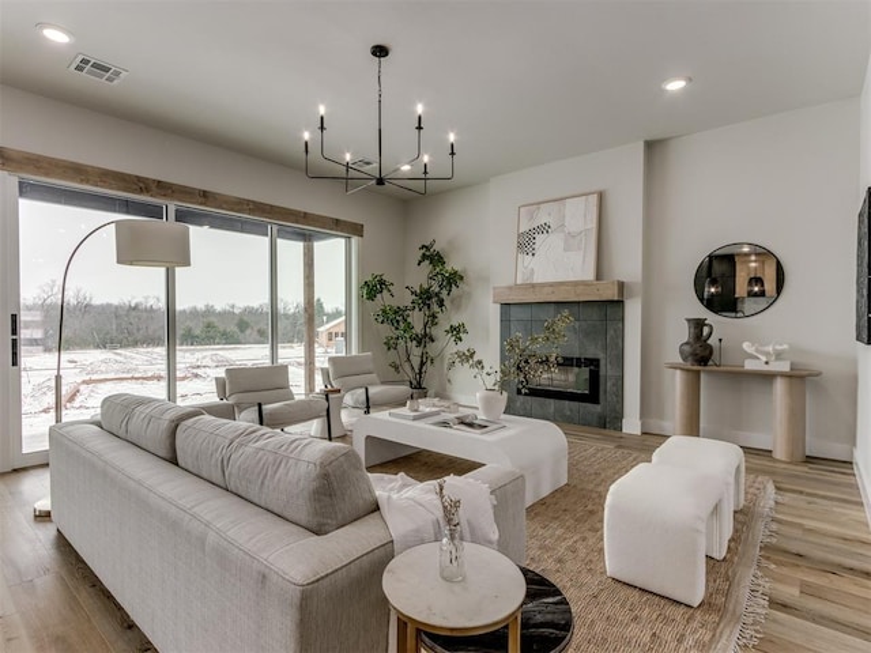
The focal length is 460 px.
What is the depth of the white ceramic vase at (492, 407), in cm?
341.8
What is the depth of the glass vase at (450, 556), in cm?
114.8
